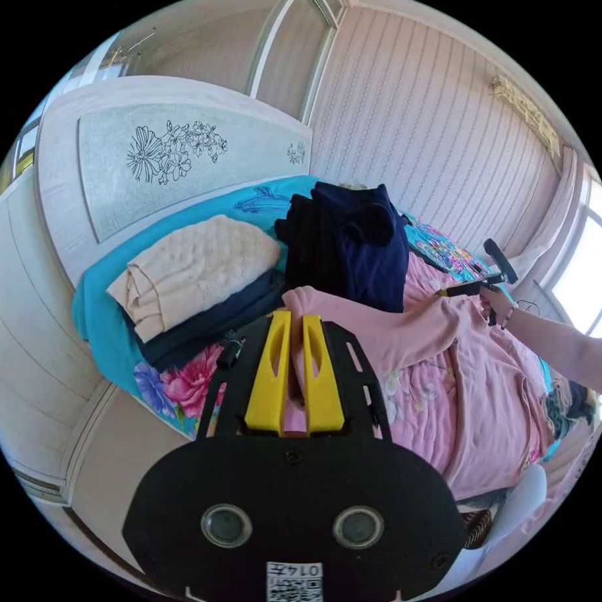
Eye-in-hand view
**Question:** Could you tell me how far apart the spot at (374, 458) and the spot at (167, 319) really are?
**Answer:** 0.308 meters

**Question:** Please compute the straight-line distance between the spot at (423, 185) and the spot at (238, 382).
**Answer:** 2.179 meters

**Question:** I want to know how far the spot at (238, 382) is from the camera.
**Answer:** 0.071 meters

